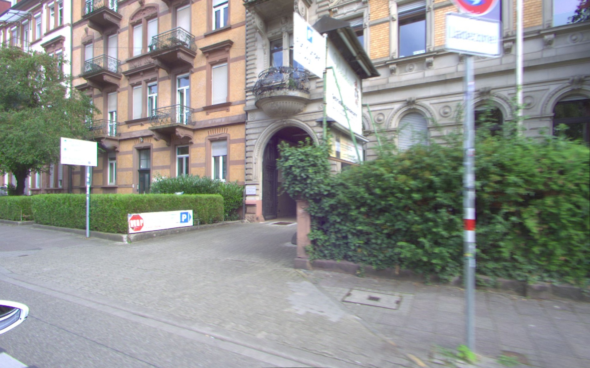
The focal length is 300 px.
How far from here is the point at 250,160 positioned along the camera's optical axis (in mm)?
13601

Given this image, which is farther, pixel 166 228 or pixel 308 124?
pixel 308 124

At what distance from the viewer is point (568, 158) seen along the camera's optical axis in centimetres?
416

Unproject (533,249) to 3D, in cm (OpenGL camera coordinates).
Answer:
(331, -80, -419)

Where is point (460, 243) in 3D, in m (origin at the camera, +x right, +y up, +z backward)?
(2.42, -0.76, -4.42)

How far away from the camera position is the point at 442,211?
14.3ft

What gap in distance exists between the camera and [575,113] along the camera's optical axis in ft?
35.1

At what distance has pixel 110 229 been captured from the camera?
9278 millimetres

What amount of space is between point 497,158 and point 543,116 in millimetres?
6635

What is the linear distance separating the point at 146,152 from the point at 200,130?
17.1ft

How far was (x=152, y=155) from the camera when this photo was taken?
17.0m

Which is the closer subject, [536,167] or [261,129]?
[536,167]

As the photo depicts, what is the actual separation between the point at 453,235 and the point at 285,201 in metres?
12.2

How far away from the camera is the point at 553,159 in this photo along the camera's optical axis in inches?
158

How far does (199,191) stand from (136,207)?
14.7 feet

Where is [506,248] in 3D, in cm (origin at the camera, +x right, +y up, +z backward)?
(300, -80, -428)

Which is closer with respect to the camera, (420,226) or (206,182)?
(420,226)

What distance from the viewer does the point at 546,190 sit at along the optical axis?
4.01 m

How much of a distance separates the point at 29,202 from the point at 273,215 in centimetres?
1083

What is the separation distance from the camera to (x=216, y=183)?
14.2 metres

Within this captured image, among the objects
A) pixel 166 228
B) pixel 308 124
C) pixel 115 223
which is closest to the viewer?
pixel 115 223

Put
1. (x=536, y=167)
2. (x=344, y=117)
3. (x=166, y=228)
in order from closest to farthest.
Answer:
(x=536, y=167) → (x=344, y=117) → (x=166, y=228)

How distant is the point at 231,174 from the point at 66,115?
9.05 m
